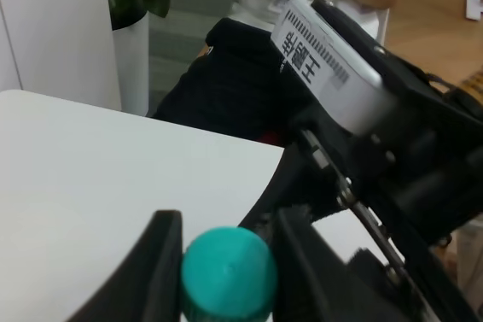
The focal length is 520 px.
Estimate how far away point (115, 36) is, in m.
1.158
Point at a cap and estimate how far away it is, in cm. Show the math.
Pixel: (229, 277)
Endpoints: (181, 274), (276, 274)
Size in pixels = 276 − 181 = 95 px
Physical size ≈ 2.1 cm
Depth = focal length × physical size ÷ size in pixels = 520 × 2.1 ÷ 95 = 11.5 cm
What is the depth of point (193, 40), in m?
1.845
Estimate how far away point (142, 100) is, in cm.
137.0
